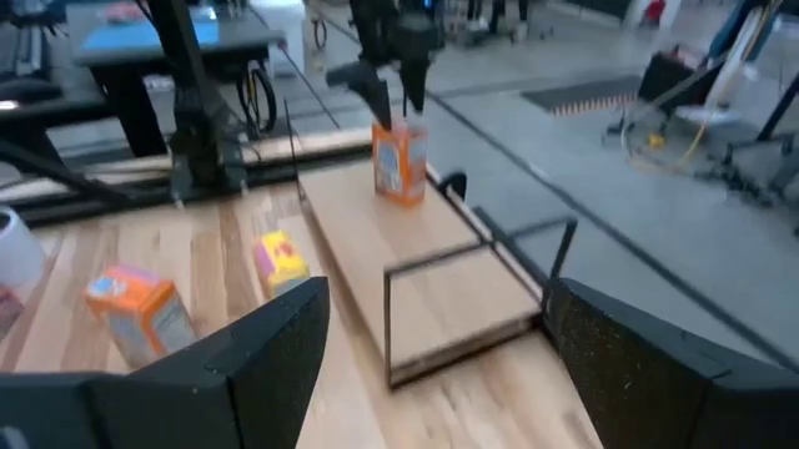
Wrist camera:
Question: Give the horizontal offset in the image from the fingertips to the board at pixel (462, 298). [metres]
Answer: 0.058 metres right.

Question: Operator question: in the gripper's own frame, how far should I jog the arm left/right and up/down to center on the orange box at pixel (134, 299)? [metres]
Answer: 0.260 metres left and 0.135 metres down.

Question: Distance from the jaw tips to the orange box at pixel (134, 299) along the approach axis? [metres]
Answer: 0.227 metres.

